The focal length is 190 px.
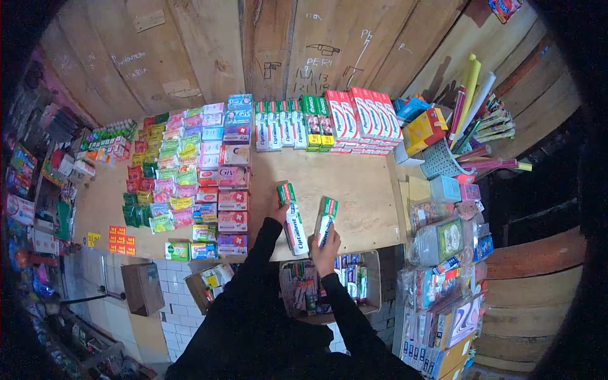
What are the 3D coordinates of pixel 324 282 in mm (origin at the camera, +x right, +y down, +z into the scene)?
(85, 277, 532)

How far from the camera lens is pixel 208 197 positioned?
0.589 metres

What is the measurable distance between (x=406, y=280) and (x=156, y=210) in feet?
3.081

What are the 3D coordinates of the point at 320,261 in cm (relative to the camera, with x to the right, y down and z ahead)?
(7.4, 21.5, 55.0)

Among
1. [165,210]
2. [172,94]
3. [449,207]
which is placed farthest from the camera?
[449,207]

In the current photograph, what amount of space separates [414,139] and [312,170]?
439 mm

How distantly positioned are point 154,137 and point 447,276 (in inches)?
52.88

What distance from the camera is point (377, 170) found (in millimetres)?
749

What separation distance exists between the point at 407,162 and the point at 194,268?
1.509 metres

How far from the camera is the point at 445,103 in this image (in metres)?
0.747

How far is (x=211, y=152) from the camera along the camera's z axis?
0.641 m

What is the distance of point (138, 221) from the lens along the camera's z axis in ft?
1.769

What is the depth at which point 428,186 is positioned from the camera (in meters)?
0.747

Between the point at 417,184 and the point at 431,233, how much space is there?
24.4 cm

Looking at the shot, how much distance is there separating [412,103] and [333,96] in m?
0.341

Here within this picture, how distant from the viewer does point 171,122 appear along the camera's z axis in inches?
25.49

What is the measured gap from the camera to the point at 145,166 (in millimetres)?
590

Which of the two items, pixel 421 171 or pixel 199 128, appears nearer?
pixel 199 128

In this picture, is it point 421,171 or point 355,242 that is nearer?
point 355,242

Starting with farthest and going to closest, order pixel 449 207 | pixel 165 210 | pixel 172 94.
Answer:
pixel 449 207 > pixel 172 94 > pixel 165 210

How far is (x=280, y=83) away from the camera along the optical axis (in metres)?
0.710

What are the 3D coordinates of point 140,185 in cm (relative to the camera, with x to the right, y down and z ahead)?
(-59.2, -1.5, 56.5)

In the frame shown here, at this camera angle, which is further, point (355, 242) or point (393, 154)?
point (393, 154)
